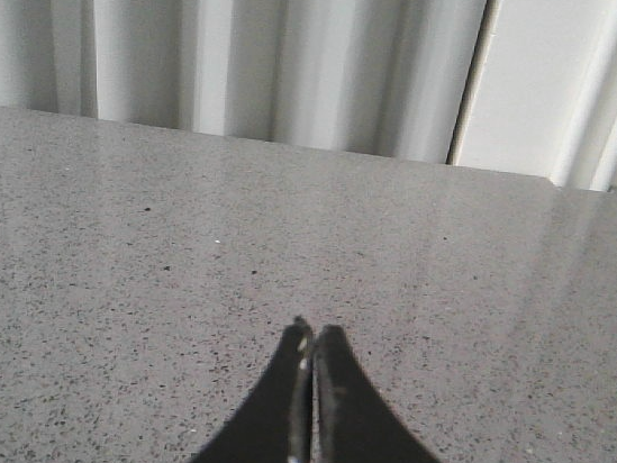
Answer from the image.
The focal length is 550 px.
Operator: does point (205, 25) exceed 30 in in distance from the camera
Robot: No.
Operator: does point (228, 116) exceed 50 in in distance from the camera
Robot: No.
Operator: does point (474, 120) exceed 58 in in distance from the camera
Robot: No.
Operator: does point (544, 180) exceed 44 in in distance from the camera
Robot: No.
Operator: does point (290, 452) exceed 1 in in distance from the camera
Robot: Yes.
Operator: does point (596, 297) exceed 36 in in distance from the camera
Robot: No.
